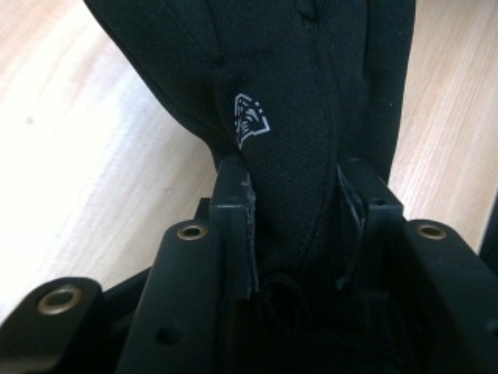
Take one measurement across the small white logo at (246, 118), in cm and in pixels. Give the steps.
Physical size ≈ 1.2 cm
Opposite edges: (237, 96), (253, 135)
Apparent size = √((253 − 237)² + (135 − 96)²) = 42 px
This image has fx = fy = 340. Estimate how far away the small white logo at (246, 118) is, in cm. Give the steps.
Distance = focal length × physical size / apparent size = 340 × 1.2 / 42 = 9.7 cm
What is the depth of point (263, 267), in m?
0.093
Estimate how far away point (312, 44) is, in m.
0.093
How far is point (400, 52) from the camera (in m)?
0.100
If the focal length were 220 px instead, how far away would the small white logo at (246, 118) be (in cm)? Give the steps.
Distance = focal length × physical size / apparent size = 220 × 1.2 / 42 = 6.3 cm
